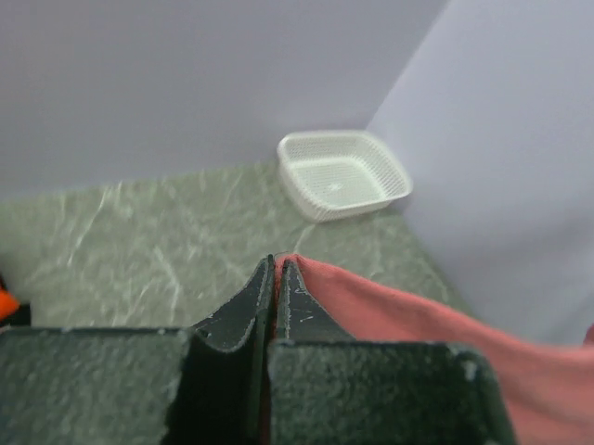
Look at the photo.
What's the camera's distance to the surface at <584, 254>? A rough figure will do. 72 centimetres
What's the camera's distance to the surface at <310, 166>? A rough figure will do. 99 centimetres
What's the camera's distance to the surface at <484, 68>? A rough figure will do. 79 centimetres
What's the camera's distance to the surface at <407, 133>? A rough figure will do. 97 centimetres
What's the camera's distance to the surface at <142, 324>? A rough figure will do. 59 centimetres
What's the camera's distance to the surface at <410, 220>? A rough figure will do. 102 centimetres
